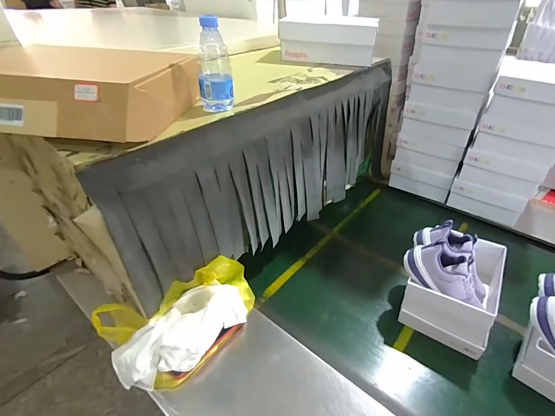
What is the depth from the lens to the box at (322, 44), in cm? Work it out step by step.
Opposite edges: (278, 35), (376, 40)
True size across the line of sight ≈ 32.1 cm
Apparent size = √((376 − 278)² + (40 − 35)²) = 98 px
Focal length ≈ 310 px
Depth = focal length × true size ÷ apparent size = 310 × 32.1 ÷ 98 = 101.5 cm
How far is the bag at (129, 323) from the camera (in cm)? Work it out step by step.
Opposite edges: (95, 330), (244, 268)
True size across the line of sight ≈ 34.7 cm
Apparent size = √((244 − 95)² + (330 − 268)²) = 161 px
Depth = focal length × true size ÷ apparent size = 310 × 34.7 ÷ 161 = 66.8 cm
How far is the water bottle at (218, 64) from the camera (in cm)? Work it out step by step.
Opposite edges: (207, 15), (219, 112)
True size across the line of sight ≈ 18.7 cm
Apparent size = √((219 − 207)² + (112 − 15)²) = 98 px
Depth = focal length × true size ÷ apparent size = 310 × 18.7 ÷ 98 = 59.2 cm
